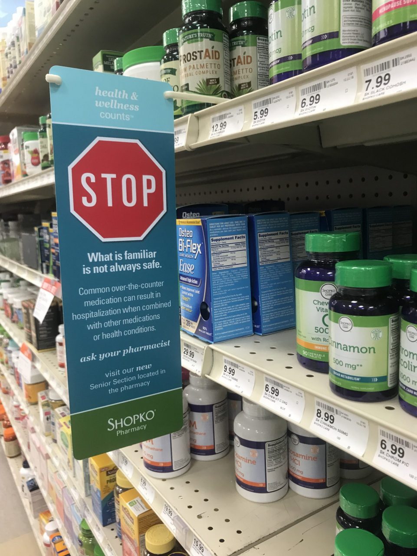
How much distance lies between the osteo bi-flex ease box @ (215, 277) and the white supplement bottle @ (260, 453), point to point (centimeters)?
22.5
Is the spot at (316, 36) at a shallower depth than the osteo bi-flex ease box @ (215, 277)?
yes
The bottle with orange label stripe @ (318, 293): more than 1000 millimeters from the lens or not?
no
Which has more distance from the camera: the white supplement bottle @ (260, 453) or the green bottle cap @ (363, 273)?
white supplement bottle
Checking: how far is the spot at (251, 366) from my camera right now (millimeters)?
614
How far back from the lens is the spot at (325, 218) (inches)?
29.9
